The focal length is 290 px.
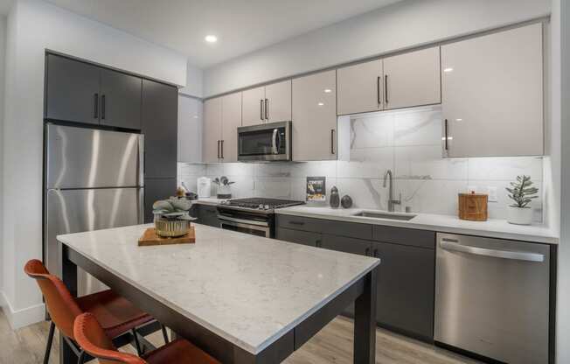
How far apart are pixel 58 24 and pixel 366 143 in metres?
2.97

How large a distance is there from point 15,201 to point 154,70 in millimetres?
1788

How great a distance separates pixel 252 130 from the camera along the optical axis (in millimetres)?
3404

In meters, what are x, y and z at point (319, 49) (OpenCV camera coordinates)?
(0.34, -1.31, 2.89)

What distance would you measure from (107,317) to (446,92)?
8.60ft

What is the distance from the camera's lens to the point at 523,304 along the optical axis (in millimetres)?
1772

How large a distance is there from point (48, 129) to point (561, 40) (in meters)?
3.54

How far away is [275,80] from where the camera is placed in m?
3.26

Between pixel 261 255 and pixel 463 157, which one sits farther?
pixel 463 157

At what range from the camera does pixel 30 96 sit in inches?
93.9

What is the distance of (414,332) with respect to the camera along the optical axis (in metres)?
2.16

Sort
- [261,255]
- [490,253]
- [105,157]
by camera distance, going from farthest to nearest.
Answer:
[105,157] > [490,253] > [261,255]

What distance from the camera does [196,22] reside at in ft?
9.07

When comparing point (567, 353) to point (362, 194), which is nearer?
point (567, 353)

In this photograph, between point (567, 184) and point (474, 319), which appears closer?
point (567, 184)

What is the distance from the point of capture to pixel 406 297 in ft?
7.17

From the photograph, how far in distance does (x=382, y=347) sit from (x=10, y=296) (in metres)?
3.07

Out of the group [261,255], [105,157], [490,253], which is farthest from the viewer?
[105,157]

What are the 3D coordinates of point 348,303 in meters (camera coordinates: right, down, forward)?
(0.23, 0.45, 1.08)

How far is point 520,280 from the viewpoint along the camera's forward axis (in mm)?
1779

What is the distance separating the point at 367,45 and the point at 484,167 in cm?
141

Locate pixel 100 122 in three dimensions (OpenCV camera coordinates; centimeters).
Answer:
(-177, -57, 280)

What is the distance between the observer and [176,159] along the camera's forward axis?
3.50 metres
